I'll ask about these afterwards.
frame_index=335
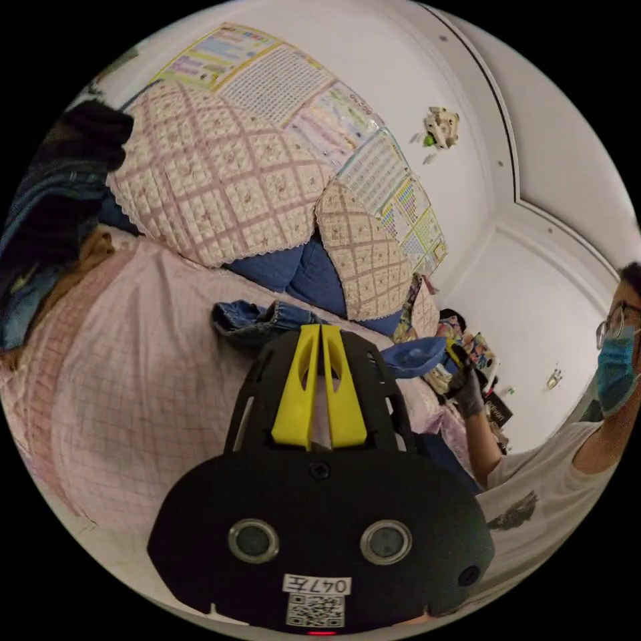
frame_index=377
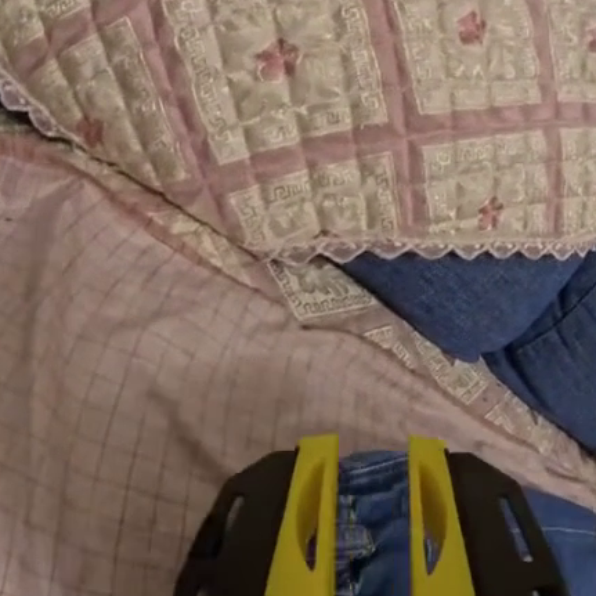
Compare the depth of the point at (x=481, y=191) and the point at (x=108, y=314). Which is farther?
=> the point at (x=481, y=191)
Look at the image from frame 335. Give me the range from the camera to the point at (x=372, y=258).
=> approximately 1.60 m
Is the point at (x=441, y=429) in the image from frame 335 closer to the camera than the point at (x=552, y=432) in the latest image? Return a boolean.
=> false
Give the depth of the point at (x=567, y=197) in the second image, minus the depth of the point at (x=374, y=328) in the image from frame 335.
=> -1.44 m
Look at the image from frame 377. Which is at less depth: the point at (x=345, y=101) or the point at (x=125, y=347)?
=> the point at (x=125, y=347)
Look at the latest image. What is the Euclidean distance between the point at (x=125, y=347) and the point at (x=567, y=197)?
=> approximately 0.67 m
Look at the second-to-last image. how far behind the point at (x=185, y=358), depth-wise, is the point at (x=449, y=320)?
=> approximately 2.96 m
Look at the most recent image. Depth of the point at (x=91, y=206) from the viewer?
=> approximately 0.45 m
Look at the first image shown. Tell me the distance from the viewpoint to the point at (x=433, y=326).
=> approximately 3.02 m
